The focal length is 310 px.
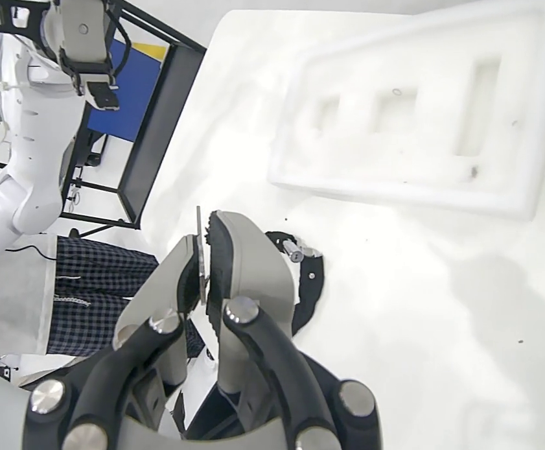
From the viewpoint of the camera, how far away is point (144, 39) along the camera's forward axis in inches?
88.40

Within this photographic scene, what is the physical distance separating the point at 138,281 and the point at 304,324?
0.718m

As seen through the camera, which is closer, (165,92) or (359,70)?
(359,70)

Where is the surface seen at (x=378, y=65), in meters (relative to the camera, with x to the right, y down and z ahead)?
(0.129, -0.198, 0.406)

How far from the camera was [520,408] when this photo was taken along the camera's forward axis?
0.955 feet

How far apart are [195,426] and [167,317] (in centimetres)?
101.2

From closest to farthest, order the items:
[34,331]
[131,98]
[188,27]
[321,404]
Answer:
[321,404] < [34,331] < [131,98] < [188,27]

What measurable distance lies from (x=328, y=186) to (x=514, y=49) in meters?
0.220

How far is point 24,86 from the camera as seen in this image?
354mm

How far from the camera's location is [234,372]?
88mm

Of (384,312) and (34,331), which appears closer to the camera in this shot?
(384,312)

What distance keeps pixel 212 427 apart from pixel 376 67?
0.991 metres

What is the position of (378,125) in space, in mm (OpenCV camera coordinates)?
(125, -121, 400)

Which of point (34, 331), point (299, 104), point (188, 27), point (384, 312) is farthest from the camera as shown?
point (188, 27)

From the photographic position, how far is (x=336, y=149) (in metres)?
0.428

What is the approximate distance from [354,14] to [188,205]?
47.5cm

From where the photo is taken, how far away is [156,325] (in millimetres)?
78

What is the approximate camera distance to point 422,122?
36.3 centimetres

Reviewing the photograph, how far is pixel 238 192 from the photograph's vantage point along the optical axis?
595mm

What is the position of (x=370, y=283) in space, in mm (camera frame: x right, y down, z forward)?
(117, 71, 403)

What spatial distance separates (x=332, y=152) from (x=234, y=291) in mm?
366

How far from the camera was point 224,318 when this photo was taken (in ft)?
0.273

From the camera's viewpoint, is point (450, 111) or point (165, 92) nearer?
point (450, 111)
